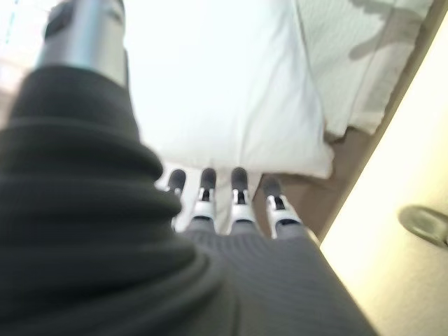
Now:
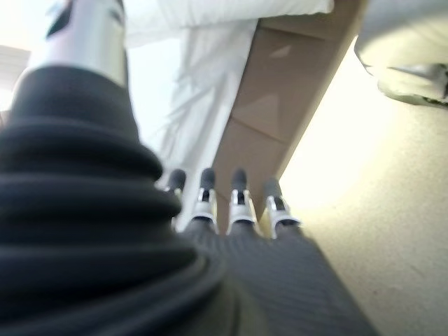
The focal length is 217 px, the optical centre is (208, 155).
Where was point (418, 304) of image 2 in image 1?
out of view
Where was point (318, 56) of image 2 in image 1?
[333, 208]
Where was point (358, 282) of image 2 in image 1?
out of view
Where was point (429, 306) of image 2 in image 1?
out of view
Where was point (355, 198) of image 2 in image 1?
out of view
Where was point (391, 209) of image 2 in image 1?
out of view
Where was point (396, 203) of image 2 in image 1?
out of view
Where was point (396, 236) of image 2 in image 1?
out of view
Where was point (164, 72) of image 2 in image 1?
[190, 208]
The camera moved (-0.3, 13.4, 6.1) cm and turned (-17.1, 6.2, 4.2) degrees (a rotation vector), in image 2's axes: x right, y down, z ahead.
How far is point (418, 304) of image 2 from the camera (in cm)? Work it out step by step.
Match in image 1: out of view, so can't triangulate
Depth ≈ 43.1 cm
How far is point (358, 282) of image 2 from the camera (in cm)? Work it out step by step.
Match in image 1: out of view, so can't triangulate
Depth ≈ 49.4 cm
